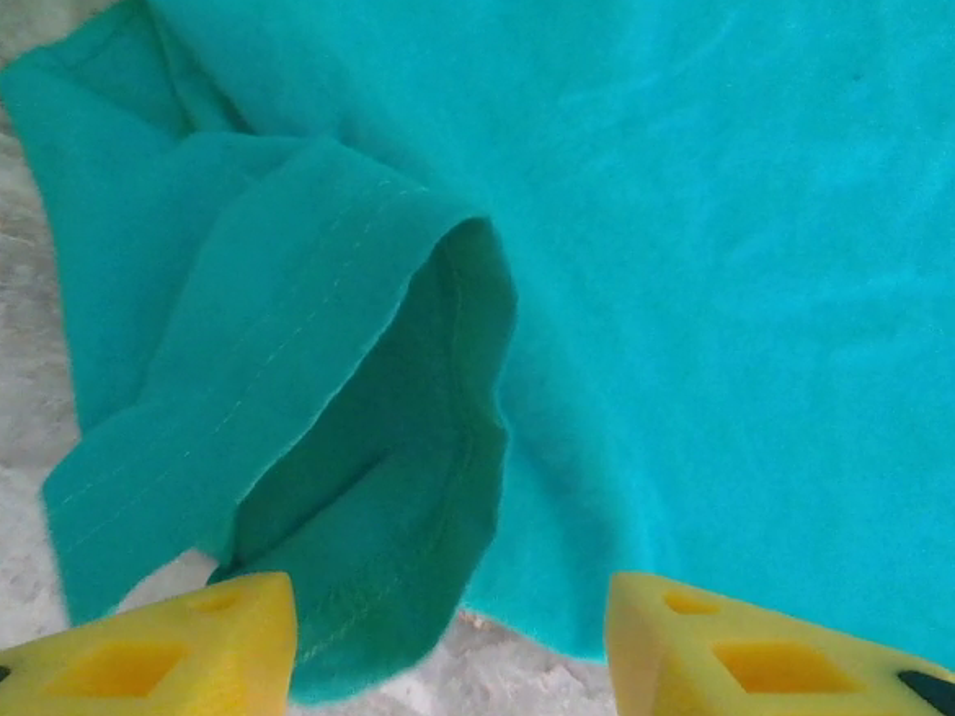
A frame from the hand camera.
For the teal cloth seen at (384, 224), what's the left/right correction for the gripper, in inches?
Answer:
For the teal cloth seen at (384, 224): 0.5 inches to the left.
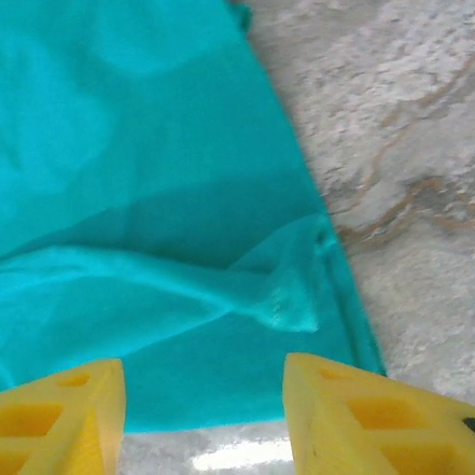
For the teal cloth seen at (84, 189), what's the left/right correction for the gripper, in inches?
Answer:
For the teal cloth seen at (84, 189): 2.3 inches to the left.
